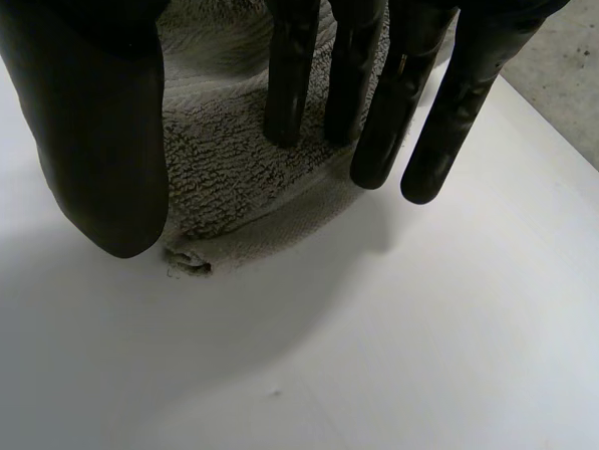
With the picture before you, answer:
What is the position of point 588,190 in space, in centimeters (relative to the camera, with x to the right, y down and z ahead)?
(29.9, -3.6, 41.2)

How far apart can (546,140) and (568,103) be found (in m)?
0.094

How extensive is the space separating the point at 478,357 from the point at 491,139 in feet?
0.851

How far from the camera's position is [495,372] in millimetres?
162

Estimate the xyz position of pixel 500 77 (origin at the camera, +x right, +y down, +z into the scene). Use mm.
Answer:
(264, -194, 523)

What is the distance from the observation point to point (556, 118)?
1.685 ft

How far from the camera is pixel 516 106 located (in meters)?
0.471

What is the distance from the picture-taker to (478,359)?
161 mm

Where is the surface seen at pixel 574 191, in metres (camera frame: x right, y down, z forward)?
(0.264, -0.032, 0.383)

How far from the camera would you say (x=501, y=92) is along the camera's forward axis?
18.80 inches

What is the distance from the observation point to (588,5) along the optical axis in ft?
1.529

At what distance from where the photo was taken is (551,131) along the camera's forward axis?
1.609 feet

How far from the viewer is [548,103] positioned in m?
0.515

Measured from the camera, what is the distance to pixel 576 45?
482 mm
